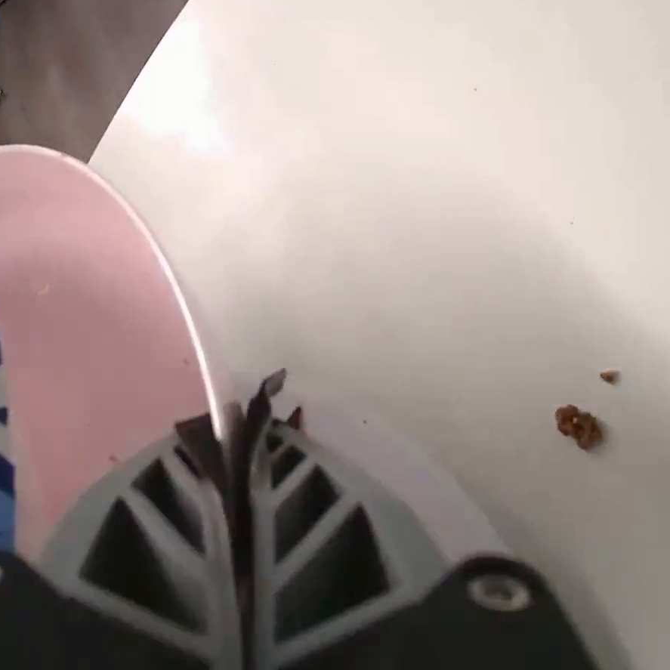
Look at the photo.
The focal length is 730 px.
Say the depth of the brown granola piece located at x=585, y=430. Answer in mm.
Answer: 177
